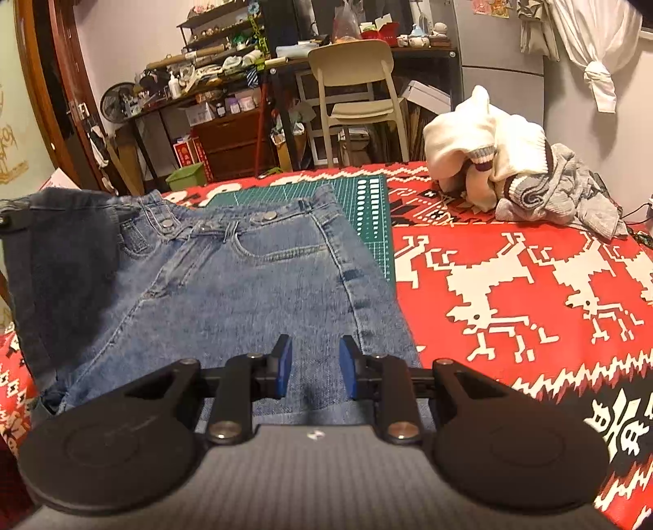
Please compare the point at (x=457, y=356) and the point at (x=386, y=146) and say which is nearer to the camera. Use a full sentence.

Checking the point at (x=457, y=356) against the point at (x=386, y=146), the one with less depth is the point at (x=457, y=356).

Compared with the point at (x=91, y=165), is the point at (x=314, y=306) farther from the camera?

no

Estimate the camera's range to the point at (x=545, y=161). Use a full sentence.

The point at (x=545, y=161) has a depth from the camera of 0.264 metres.

